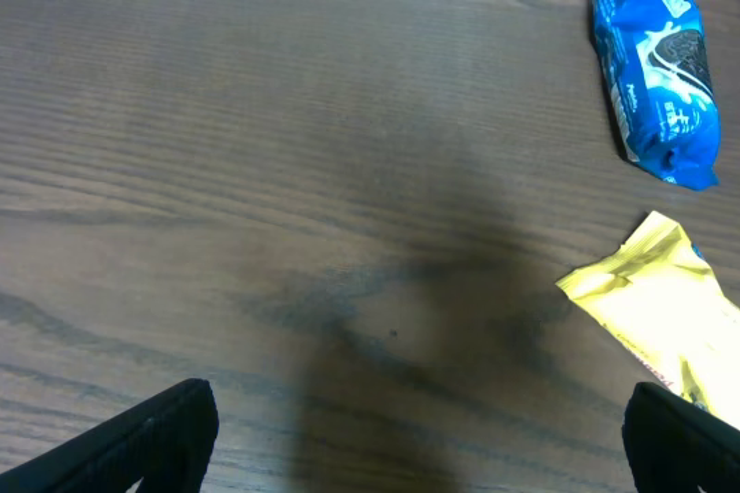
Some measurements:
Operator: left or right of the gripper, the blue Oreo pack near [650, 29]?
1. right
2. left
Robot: 1
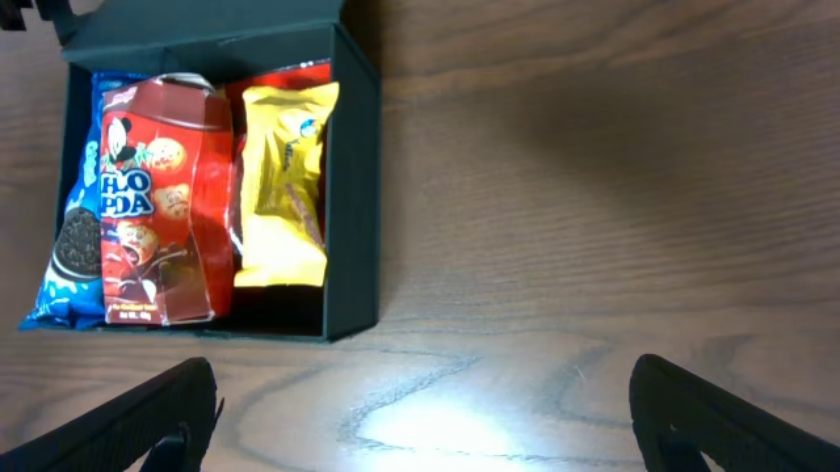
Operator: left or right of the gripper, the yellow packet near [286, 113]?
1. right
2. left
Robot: 2
